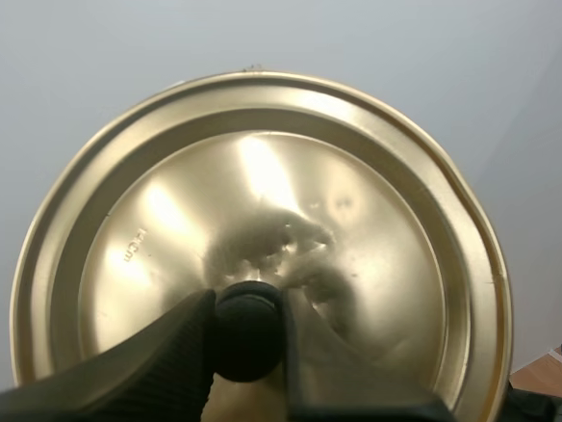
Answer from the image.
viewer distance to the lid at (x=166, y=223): 145 mm
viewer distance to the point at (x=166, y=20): 350 mm
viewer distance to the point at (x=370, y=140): 135 mm
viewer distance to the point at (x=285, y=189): 143 mm
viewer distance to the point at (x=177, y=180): 146 mm
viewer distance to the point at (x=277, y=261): 141 mm
